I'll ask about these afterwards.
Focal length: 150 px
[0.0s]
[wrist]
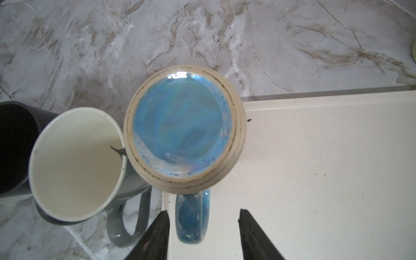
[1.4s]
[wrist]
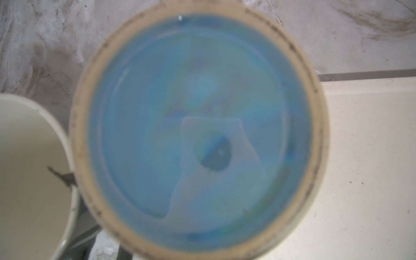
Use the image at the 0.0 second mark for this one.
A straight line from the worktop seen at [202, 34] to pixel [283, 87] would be 15 cm long.
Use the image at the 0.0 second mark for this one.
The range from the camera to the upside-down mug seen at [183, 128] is 9 cm.
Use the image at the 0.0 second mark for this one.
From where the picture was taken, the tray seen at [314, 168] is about 19 cm away.
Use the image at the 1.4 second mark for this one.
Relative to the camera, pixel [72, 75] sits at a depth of 17 cm.
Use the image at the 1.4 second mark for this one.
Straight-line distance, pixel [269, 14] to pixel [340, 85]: 10 cm.
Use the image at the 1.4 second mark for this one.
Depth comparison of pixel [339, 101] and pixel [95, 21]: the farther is pixel [95, 21].
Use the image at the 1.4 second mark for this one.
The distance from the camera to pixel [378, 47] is 15 cm.
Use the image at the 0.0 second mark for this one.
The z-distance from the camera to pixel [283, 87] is 21 cm.
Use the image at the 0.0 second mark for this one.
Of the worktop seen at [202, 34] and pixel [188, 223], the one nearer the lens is pixel [188, 223].
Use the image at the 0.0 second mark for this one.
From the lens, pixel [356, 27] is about 21 cm away.
